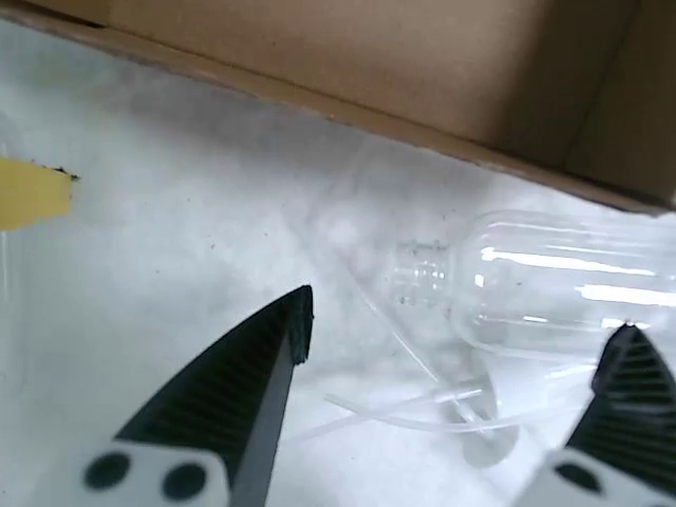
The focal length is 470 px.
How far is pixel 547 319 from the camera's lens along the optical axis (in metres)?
0.163

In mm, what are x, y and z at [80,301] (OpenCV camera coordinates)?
(-94, 17, 169)

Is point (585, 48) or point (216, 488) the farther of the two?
point (585, 48)

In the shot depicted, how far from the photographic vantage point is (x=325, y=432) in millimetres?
178

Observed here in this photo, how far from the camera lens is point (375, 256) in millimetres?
161

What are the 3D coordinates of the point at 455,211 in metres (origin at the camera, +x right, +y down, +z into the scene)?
(0.036, -0.014, 0.156)

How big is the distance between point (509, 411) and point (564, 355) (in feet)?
0.093

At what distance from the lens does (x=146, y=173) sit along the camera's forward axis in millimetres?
157

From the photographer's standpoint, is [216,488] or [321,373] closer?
[216,488]

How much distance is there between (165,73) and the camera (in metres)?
0.149

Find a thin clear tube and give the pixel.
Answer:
[430, 425]

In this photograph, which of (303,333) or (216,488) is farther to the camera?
(303,333)

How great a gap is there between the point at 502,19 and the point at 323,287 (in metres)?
0.100

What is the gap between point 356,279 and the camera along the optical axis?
16.3 centimetres

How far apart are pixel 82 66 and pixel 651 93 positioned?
162 millimetres

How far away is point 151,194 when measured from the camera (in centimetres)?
15.9

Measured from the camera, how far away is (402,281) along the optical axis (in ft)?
0.532
